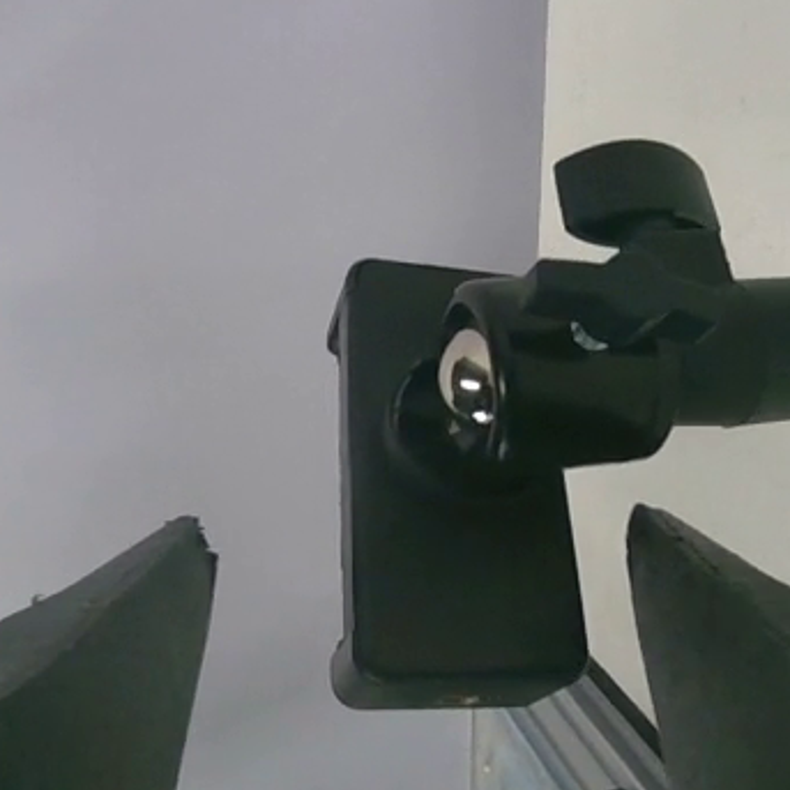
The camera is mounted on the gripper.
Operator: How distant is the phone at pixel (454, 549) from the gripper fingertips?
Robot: 16 millimetres
